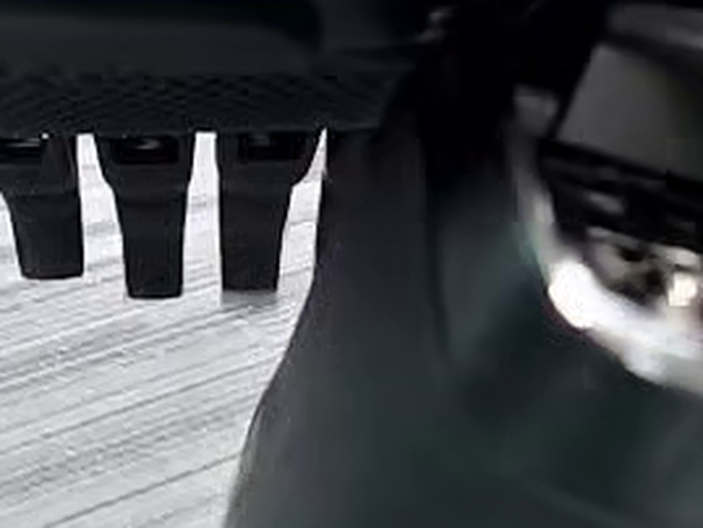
The distance between the lens and the spot at pixel 521,490 is 2.9 inches.
The vector from the spot at pixel 375,260 to the spot at pixel 568,443 has a length of 0.9 inches.
As the crow flies, the spot at pixel 6,40 to the spot at pixel 521,490 is 2.3 inches.
Along the camera's viewing axis, the spot at pixel 568,443 is 2.7 inches out.
